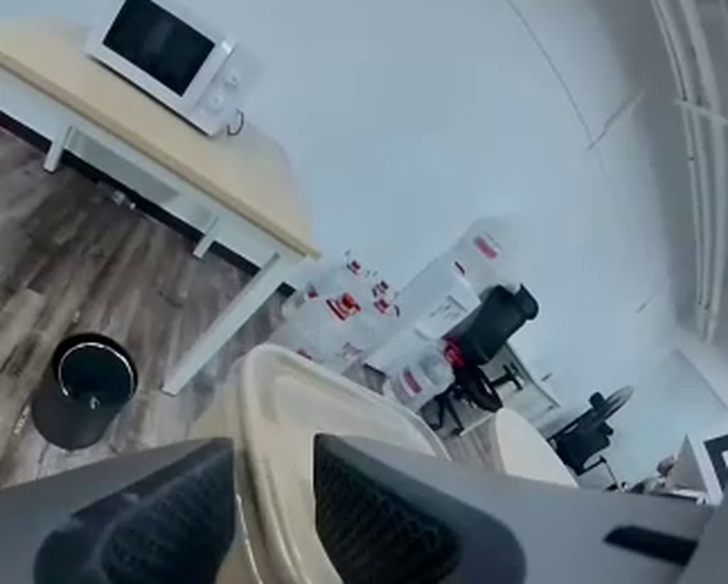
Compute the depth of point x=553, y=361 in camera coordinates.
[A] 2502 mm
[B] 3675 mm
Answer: B
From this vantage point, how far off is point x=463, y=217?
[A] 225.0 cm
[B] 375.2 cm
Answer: A
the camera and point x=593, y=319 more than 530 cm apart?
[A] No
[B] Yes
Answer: A
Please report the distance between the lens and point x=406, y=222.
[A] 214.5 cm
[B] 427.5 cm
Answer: A
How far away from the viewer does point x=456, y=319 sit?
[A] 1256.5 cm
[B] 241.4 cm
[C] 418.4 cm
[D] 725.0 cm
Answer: B
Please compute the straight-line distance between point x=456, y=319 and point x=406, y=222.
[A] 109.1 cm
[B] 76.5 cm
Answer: B
